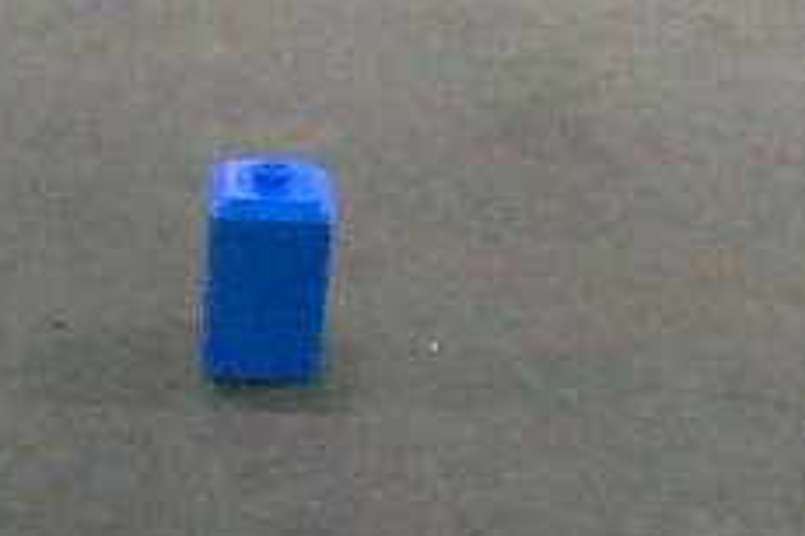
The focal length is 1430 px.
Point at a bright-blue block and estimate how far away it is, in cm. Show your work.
Location: (260, 306)
Edges: (262, 379), (275, 162)
Apparent size = sqrt((275 - 262)^2 + (379 - 162)^2) = 217 px
True size ≈ 8.3 cm
Depth = focal length * true size / apparent size = 1430 * 8.3 / 217 = 54.7 cm
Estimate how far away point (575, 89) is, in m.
0.87
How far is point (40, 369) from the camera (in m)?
0.55
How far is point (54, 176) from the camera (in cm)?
71.9
